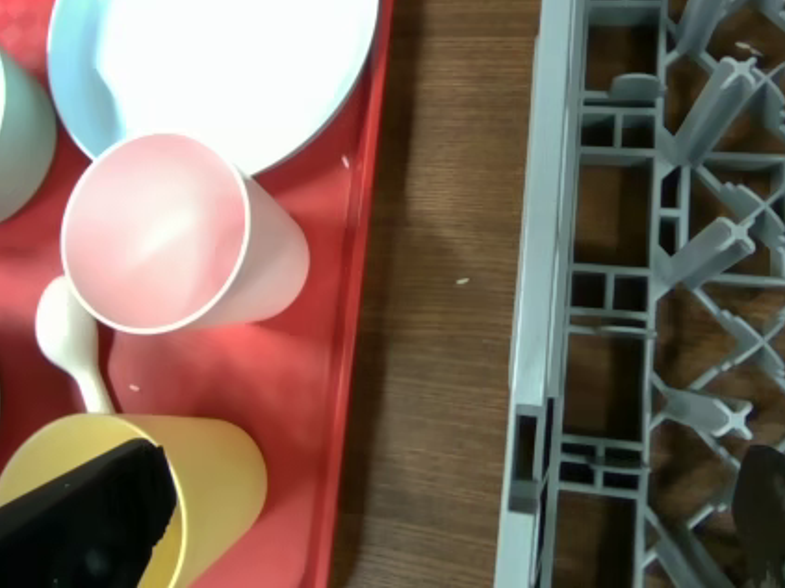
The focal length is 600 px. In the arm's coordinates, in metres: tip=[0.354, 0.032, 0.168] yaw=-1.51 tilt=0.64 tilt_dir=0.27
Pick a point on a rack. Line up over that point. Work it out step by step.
Rack: at (750, 199)
Going straight down, the gripper lands at: (506, 407)
Gap right in the image ≈ 0.098 m
Gap up in the image ≈ 0.083 m
Image right, in the arm's axes = (cos(yaw), sin(yaw)) = (cos(-1.51), sin(-1.51)) = (0.061, -0.998)
Image up, in the arm's axes = (-sin(yaw), cos(yaw)) = (0.998, 0.061)
Move = gap right × image right + gap up × image up = 0.098 × (0.061, -0.998) + 0.083 × (0.998, 0.061) = (0.089, -0.093) m
New position = tip + move = (0.354, 0.032) + (0.089, -0.093) = (0.443, -0.061) m
Length of the move = √(0.089² + (-0.093)²) = 0.129 m
Lined up before the move (within 0.02 m)? 0.129 ≥ 0.02, so no
